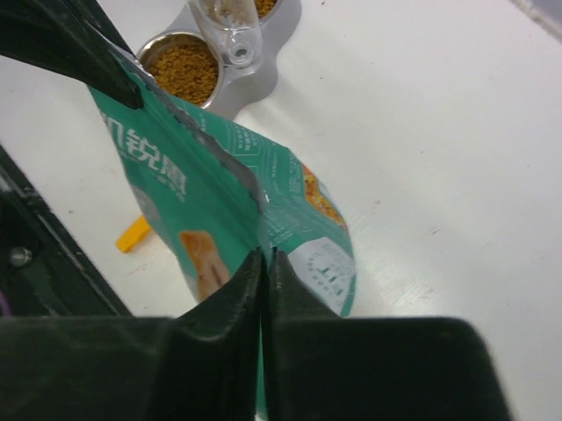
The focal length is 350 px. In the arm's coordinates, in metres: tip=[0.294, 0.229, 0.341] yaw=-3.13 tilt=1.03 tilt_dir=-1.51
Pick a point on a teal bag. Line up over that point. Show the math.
Teal bag: at (221, 192)
Spot straight below the gripper: (297, 264)
Gap right in the picture ≈ -0.020 m
Gap up in the picture ≈ 0.027 m
Picture right, in the arm's axes = (cos(yaw), sin(yaw)) = (cos(-3.13), sin(-3.13)) = (-1.000, -0.012)
Picture up, in the arm's axes = (-sin(yaw), cos(yaw)) = (0.012, -1.000)
Move = gap right * picture right + gap up * picture up = -0.020 * (-1.000, -0.012) + 0.027 * (0.012, -1.000) = (0.020, -0.027) m
New position = tip + move = (0.294, 0.229) + (0.020, -0.027) = (0.314, 0.202) m
Length of the move = sqrt(0.020^2 + (-0.027)^2) = 0.034 m
Lined up before the move (within 0.02 m)? 0.034 >= 0.02, so no
